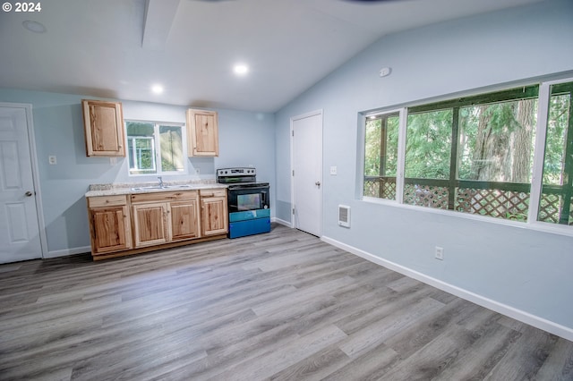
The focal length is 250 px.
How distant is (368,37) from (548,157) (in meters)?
2.14

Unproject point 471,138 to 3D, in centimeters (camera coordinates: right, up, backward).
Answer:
(184, 52, -247)

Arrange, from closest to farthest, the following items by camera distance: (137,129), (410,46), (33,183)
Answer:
1. (410,46)
2. (33,183)
3. (137,129)

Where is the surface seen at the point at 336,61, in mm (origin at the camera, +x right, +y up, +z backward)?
(680, 1769, -3396)

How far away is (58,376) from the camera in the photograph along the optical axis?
1534 millimetres

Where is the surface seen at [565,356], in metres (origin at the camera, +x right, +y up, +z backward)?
(1.88, -1.12, -1.67)

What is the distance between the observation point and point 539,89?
1.98 m

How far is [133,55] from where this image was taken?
284cm

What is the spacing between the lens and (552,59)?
6.00ft

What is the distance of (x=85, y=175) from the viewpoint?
3.62 metres

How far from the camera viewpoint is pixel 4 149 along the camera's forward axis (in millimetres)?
3223

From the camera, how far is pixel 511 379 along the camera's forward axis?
1.51m

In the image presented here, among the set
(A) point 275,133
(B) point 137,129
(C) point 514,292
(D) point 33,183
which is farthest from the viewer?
(A) point 275,133

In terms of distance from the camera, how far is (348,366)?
5.26 feet

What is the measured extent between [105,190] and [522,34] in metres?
5.04

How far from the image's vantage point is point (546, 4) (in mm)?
1834

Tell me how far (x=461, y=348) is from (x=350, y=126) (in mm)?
2644

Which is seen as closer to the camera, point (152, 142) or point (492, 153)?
point (492, 153)

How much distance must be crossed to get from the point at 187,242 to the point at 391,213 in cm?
306

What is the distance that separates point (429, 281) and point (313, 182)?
7.20ft

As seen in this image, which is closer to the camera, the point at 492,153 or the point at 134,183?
the point at 492,153

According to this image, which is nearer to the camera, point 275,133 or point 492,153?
point 492,153

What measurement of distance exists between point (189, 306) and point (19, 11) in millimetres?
2955
